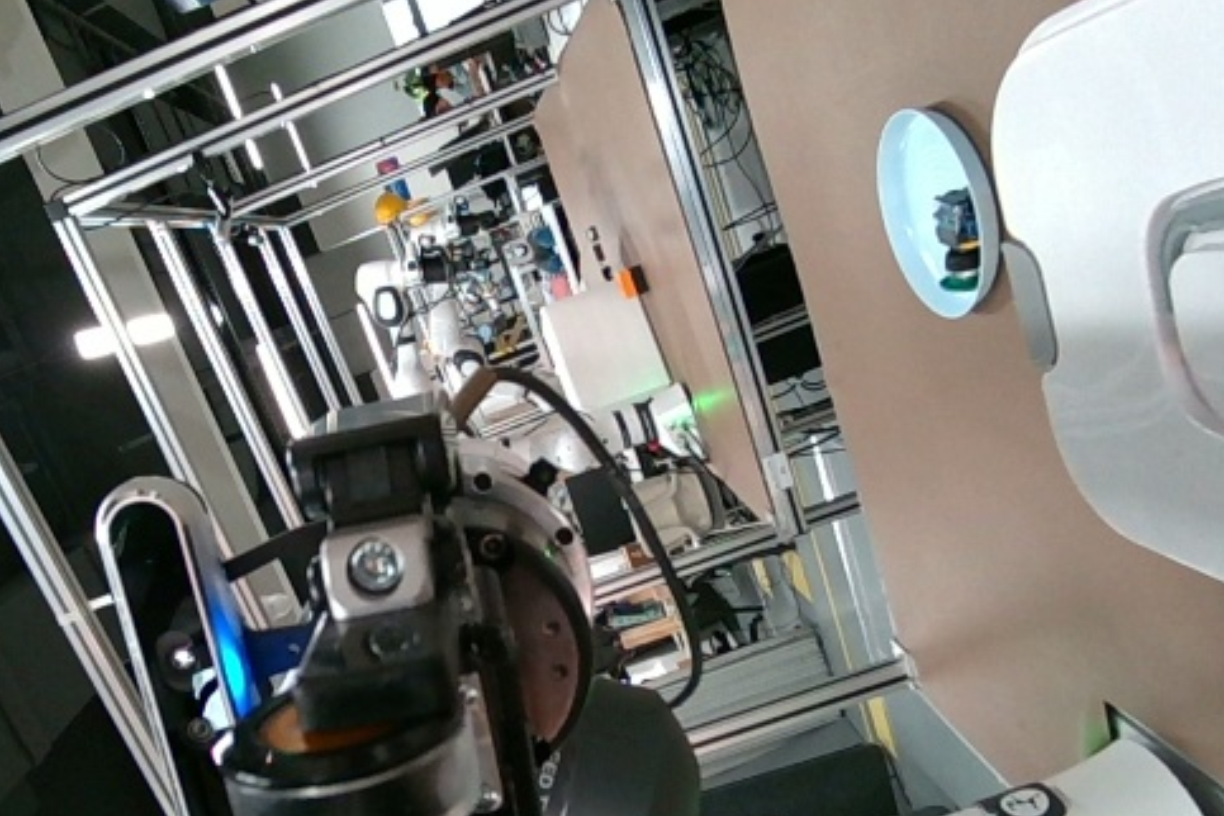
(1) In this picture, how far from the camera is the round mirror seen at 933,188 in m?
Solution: 0.825m
